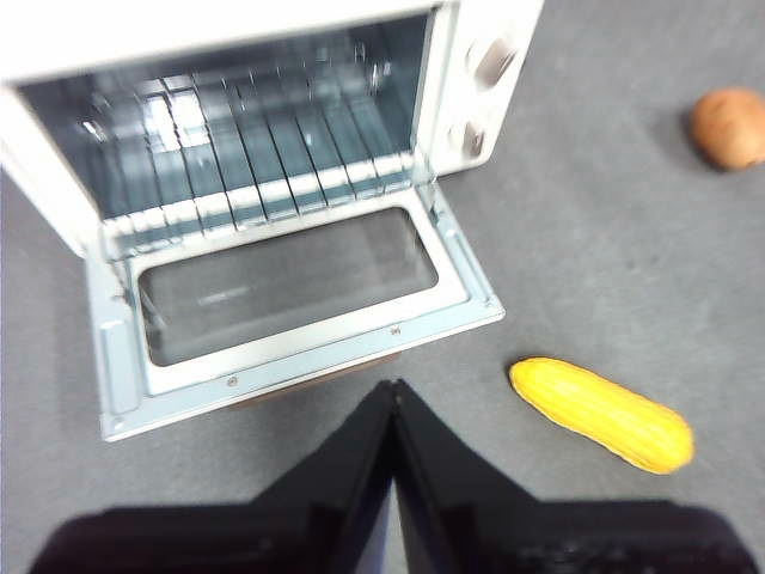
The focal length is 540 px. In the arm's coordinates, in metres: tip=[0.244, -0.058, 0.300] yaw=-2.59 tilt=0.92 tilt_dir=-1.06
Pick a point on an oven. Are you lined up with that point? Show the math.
Oven: pixel (234, 170)
Spot straight below the gripper: (371, 559)
Offset right in the image ≈ -0.121 m
Offset up in the image ≈ 0.285 m
Image right, in the arm's axes = (cos(yaw), sin(yaw)) = (cos(-2.59), sin(-2.59)) = (-0.852, -0.524)
Image up, in the arm's axes = (-sin(yaw), cos(yaw)) = (0.524, -0.852)
Move = offset right × image right + offset up × image up = -0.121 × (-0.852, -0.524) + 0.285 × (0.524, -0.852) = (0.252, -0.179) m
Goal = tip + move = (0.244, -0.058) + (0.252, -0.179) = (0.496, -0.237) m
Length of the move = √(0.252² + (-0.179)²) = 0.309 m
Lined up (within 0.02 m)? 0.309 ≥ 0.02, so no
